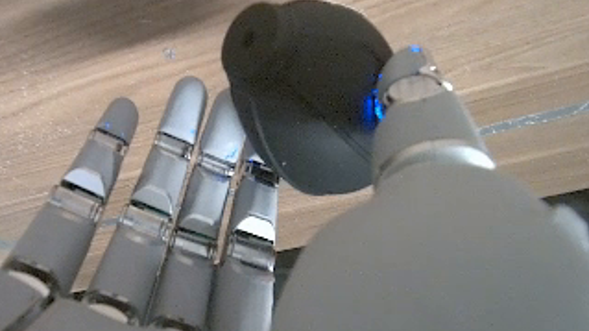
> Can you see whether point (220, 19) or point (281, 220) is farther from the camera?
point (281, 220)
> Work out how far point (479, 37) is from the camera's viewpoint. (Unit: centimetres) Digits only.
30.4
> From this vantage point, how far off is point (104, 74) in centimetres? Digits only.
23.7
